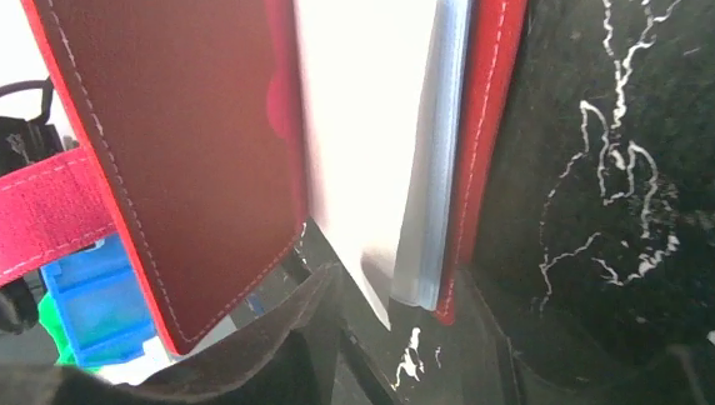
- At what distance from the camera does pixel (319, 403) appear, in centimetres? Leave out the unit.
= 10.1
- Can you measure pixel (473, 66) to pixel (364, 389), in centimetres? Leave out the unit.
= 18.1
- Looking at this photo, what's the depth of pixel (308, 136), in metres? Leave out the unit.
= 0.167
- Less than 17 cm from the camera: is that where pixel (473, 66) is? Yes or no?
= Yes.
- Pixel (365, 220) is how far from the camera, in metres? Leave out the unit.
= 0.150
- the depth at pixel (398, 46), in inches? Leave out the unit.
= 4.7
